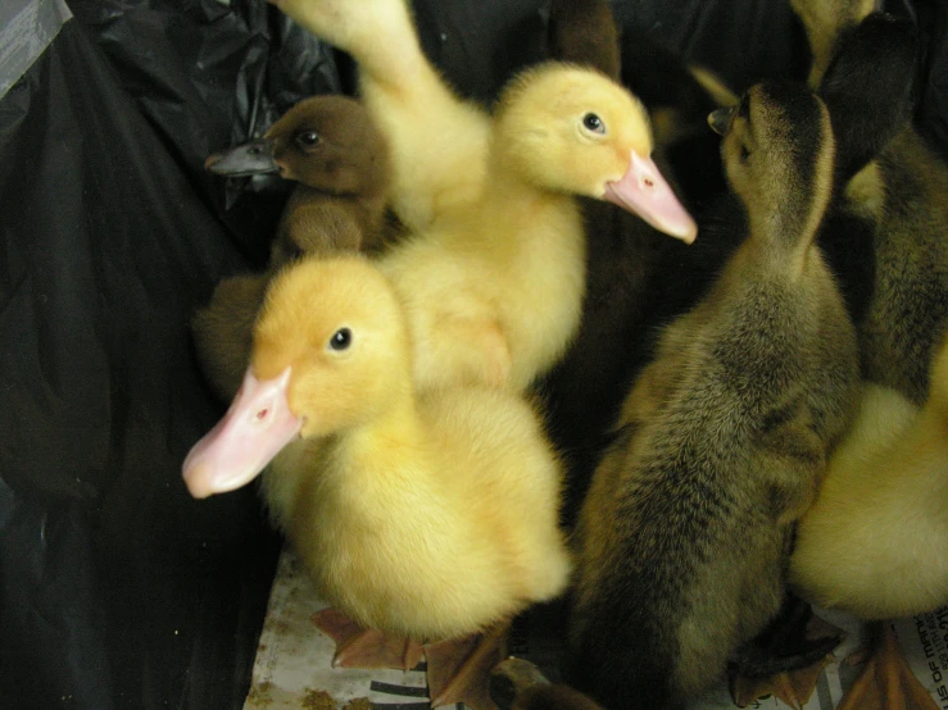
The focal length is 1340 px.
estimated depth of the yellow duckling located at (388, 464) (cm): 33.8
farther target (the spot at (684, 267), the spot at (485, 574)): spot at (684, 267)
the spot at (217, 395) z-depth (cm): 38.8
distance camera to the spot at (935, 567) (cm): 35.0
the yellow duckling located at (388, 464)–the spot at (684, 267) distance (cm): 13.2
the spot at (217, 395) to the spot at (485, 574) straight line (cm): 9.8
